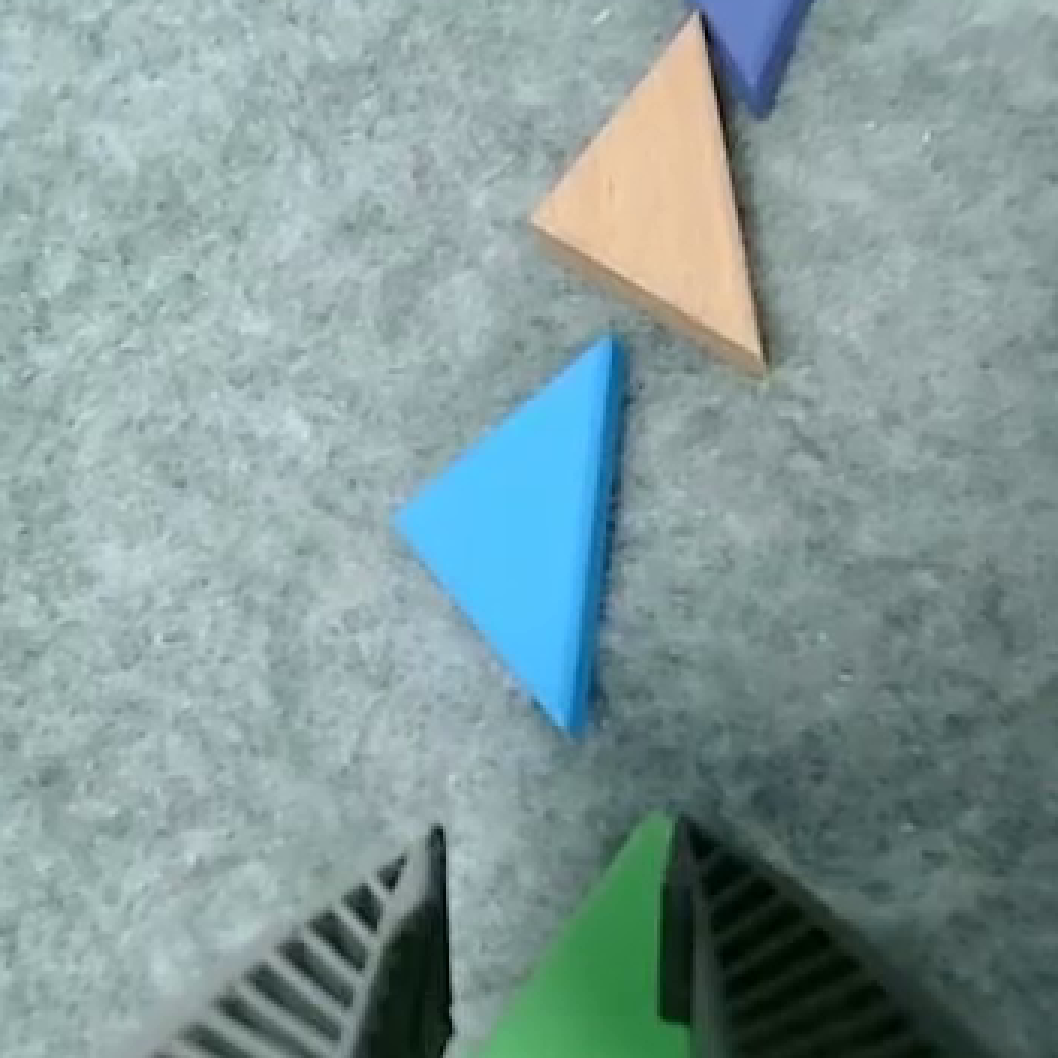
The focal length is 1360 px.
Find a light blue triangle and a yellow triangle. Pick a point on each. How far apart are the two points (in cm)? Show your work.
Light blue triangle: at (510, 525), depth ~ 14.3 cm
Yellow triangle: at (643, 215), depth ~ 14.4 cm
Difference across the image ~ 3.6 cm
Depth difference = 14.4 - 14.3 = 0.1 cm
Distance = sqrt(difference across the image**2 + depth difference**2) = sqrt(3.6**2 + 0.1**2) = 3.6 cm
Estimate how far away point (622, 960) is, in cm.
12.6
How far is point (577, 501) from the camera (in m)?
0.142
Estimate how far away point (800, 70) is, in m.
0.150
